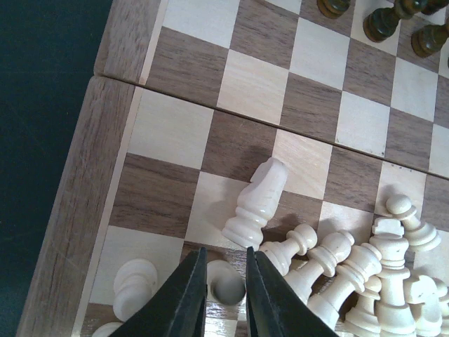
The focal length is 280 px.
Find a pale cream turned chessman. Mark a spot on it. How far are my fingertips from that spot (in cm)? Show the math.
Where the fingertips would meet: pixel (227, 265), depth ~ 9.6 cm
Pale cream turned chessman: pixel (334, 249), depth ~ 12.0 cm
Forward = object depth - fingertip depth = 12.0 - 9.6 = 2.4 cm
Right of the fingertips ~ 4.7 cm
Down from the fingertips ~ 0.2 cm
Total distance = sqrt(forward**2 + right**2 + down**2) = sqrt(2.4**2 + 4.7**2 + 0.2**2) = 5.3 cm
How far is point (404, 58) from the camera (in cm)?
15.1
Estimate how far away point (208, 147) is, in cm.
11.9
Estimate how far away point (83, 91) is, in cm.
13.1
